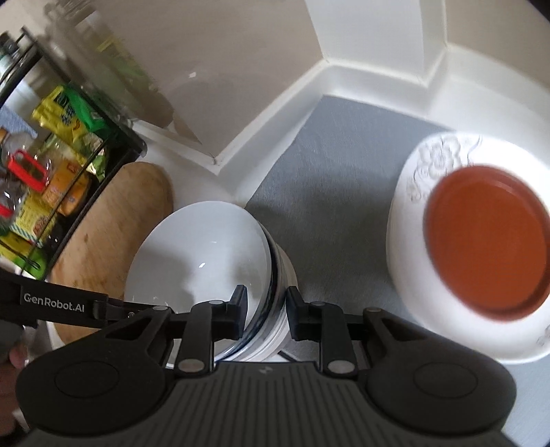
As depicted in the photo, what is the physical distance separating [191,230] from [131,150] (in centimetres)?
39.2

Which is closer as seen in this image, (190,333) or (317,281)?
(190,333)

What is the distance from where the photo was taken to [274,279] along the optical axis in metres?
0.142

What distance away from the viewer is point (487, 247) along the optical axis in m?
0.166

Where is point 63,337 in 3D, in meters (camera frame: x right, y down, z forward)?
(-0.343, 0.178, 0.301)

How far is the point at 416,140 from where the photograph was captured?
0.247 metres

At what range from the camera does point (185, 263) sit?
0.190m

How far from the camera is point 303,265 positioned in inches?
9.52

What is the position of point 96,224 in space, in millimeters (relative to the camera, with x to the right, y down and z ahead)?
(-318, -15, 399)

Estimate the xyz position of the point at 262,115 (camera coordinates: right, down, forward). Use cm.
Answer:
(-0.7, -13.9, 28.5)

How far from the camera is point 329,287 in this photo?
0.734ft

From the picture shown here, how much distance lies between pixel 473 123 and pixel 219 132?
328 mm

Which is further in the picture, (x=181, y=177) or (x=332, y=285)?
(x=181, y=177)

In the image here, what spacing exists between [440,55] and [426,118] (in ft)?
0.383

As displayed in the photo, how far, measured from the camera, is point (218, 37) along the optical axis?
192mm

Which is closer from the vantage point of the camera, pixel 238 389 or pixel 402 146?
pixel 238 389

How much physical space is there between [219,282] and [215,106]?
0.576 ft

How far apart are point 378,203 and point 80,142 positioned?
510 millimetres

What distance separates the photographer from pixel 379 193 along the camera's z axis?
9.49 inches

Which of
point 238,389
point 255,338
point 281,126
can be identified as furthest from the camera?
point 281,126

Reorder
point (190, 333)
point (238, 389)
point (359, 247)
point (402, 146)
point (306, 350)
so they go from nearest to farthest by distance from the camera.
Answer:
point (238, 389) < point (190, 333) < point (306, 350) < point (359, 247) < point (402, 146)

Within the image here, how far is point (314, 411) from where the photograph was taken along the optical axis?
4.2 centimetres

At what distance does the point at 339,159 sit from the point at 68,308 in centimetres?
27.9
